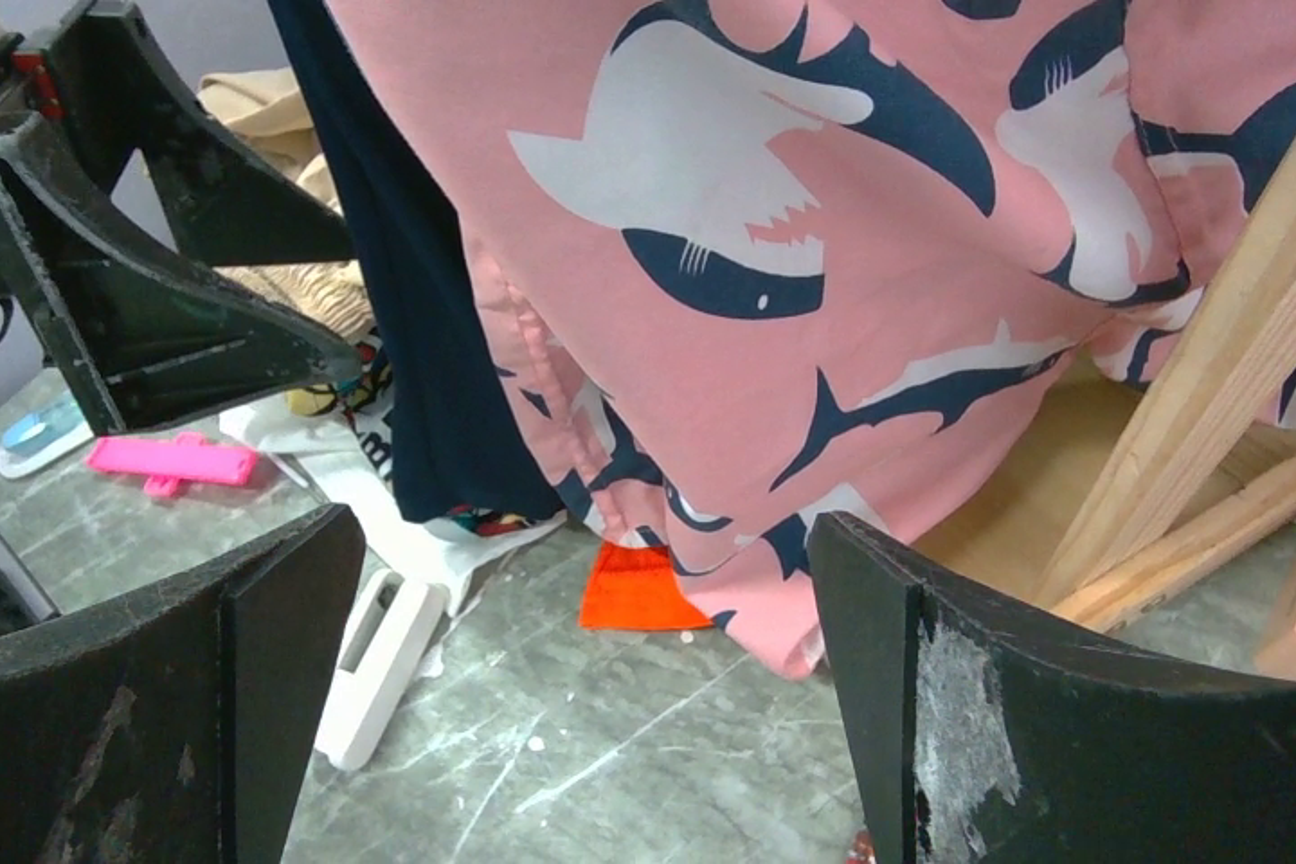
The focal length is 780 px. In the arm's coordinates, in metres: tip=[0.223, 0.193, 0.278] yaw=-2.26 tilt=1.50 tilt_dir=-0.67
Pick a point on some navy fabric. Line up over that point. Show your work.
Navy fabric: at (465, 463)
Spot straight below the gripper: (739, 799)
Error right in the picture: about -0.116 m
Error up in the picture: about 0.145 m
Picture right, in the arm's axes = (cos(yaw), sin(yaw)) = (cos(-2.26), sin(-2.26)) = (-0.636, -0.772)
Picture up, in the arm's axes = (-sin(yaw), cos(yaw)) = (0.772, -0.636)
Move = error right * picture right + error up * picture up = -0.116 * (-0.636, -0.772) + 0.145 * (0.772, -0.636) = (0.186, -0.003) m
Target = tip + move = (0.223, 0.193) + (0.186, -0.003) = (0.409, 0.190) m
Distance to move = sqrt(0.186^2 + (-0.003)^2) = 0.186 m
Lined up already (within 0.02 m)? 0.186 >= 0.02, so no
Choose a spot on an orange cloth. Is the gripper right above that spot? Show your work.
Orange cloth: at (630, 602)
Spot straight below the gripper: (739, 799)
Error right in the picture: about -0.048 m
Error up in the picture: about 0.098 m
Picture right, in the arm's axes = (cos(yaw), sin(yaw)) = (cos(-2.26), sin(-2.26)) = (-0.636, -0.772)
Picture up, in the arm's axes = (-sin(yaw), cos(yaw)) = (0.772, -0.636)
Move = error right * picture right + error up * picture up = -0.048 * (-0.636, -0.772) + 0.098 * (0.772, -0.636) = (0.106, -0.025) m
Target = tip + move = (0.223, 0.193) + (0.106, -0.025) = (0.329, 0.168) m
Distance to move = sqrt(0.106^2 + (-0.025)^2) = 0.109 m
Lined up (within 0.02 m)? 0.109 >= 0.02, so no
